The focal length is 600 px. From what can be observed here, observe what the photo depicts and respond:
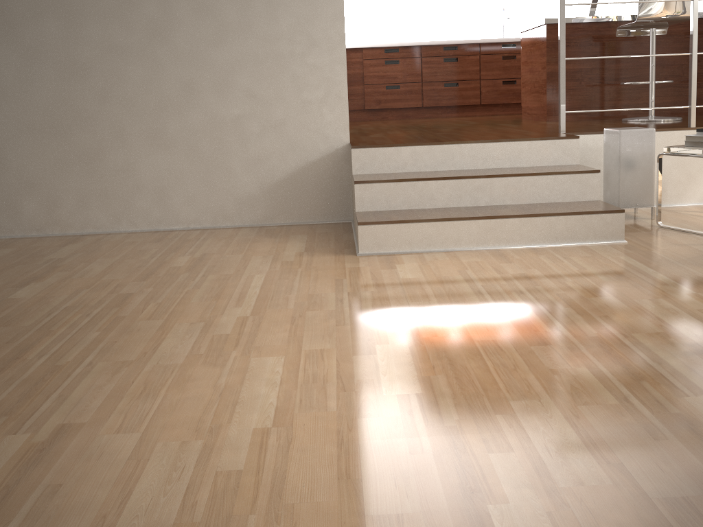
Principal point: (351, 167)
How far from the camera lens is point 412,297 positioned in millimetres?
2099

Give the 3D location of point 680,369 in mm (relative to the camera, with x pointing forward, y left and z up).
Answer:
(1486, -814, -500)

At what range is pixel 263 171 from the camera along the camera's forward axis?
3.38 m

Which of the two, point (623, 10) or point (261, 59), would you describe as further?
point (623, 10)

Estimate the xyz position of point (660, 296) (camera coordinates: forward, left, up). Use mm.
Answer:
(2003, -1030, -431)

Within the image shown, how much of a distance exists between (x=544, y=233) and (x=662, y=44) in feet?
9.13

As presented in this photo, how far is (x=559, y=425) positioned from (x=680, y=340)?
61cm

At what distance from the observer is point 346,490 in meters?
1.08

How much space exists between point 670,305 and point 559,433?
0.92 meters

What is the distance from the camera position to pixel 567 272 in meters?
2.31

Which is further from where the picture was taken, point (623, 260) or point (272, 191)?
point (272, 191)

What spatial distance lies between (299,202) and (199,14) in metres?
1.17

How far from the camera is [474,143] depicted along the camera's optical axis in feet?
10.3

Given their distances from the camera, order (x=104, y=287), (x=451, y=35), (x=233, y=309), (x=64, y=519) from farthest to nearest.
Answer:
(x=451, y=35) → (x=104, y=287) → (x=233, y=309) → (x=64, y=519)

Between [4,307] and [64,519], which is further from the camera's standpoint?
[4,307]

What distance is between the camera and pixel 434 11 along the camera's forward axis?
6.85m

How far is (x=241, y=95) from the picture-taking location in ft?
10.9

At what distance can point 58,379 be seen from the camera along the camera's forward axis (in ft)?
5.18

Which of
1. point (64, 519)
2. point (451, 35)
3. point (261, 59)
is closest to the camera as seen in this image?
point (64, 519)

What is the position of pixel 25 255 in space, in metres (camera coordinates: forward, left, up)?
(2.95, 1.60, -0.43)

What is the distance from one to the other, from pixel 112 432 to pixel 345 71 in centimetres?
236

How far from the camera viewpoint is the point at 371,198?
2915 mm

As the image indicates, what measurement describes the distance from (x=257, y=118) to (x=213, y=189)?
473 mm
